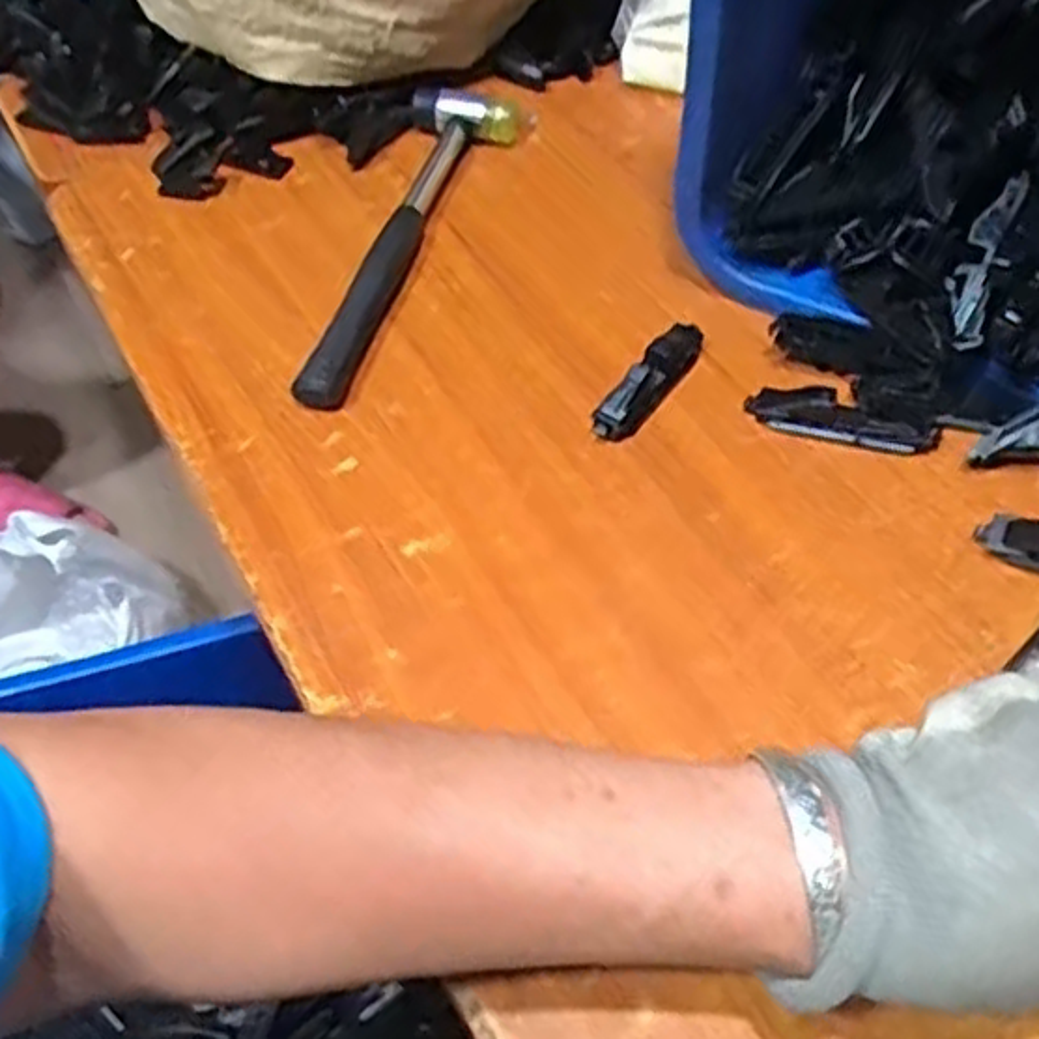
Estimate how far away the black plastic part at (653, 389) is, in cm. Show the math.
Opposite edges: (696, 326), (598, 438)
True size across the view ≈ 6.7 cm
Size in pixels = √((696 − 598)² + (438 − 326)²) = 149 px
Focal length ≈ 1100 px
Distance = focal length × true size ÷ size in pixels = 1100 × 6.7 ÷ 149 = 49.5 cm
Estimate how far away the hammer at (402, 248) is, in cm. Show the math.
Opposite edges: (491, 97), (293, 398)
True size across the view ≈ 18.5 cm
Size in pixels = √((491 − 293)² + (398 − 97)²) = 360 px
Distance = focal length × true size ÷ size in pixels = 1100 × 18.5 ÷ 360 = 56.5 cm
